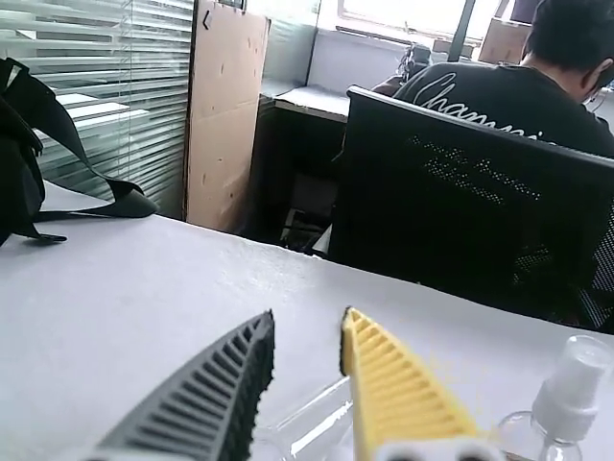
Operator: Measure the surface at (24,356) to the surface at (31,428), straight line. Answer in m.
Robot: About 0.047 m.
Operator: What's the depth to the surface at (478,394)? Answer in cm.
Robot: Maybe 31.0 cm.
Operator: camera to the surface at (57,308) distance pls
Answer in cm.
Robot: Roughly 28.2 cm.
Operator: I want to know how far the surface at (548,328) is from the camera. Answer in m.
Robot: Depth: 0.392 m.
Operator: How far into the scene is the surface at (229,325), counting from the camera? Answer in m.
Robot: The surface at (229,325) sits about 0.305 m away.
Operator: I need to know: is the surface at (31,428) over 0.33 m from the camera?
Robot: No.
